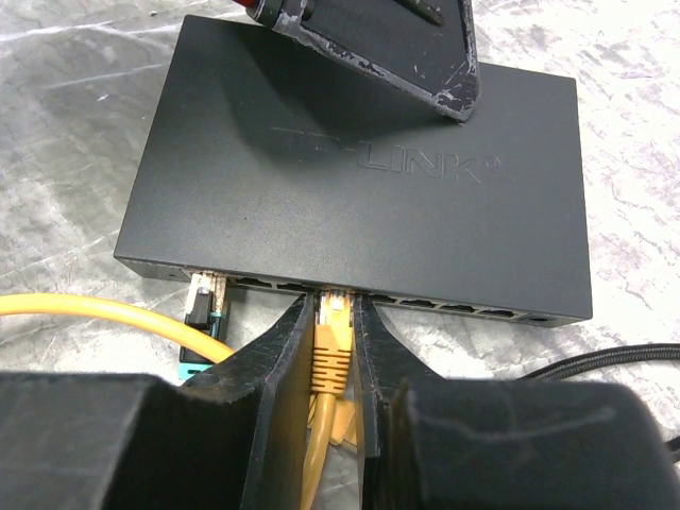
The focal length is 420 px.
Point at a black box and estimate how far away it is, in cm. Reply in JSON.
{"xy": [293, 172], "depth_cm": 14.1}
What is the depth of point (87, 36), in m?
0.184
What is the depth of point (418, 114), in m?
0.153
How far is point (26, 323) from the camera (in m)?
0.144
